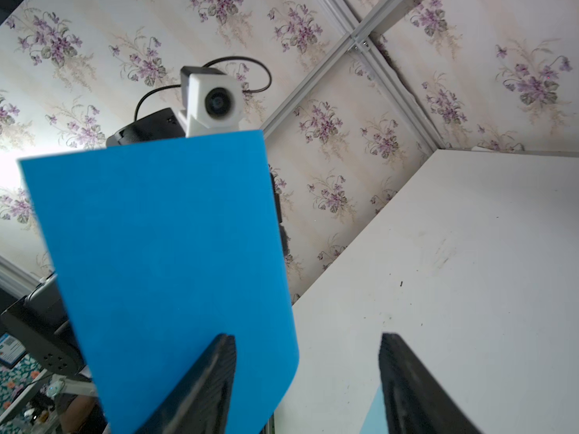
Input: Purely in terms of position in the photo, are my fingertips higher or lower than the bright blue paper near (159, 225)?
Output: lower
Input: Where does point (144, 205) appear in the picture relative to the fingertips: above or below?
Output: above
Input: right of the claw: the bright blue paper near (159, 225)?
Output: no
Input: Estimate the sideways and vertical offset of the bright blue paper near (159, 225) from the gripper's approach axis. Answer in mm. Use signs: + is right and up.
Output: -47, 42
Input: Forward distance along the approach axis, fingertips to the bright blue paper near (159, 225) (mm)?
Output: 9
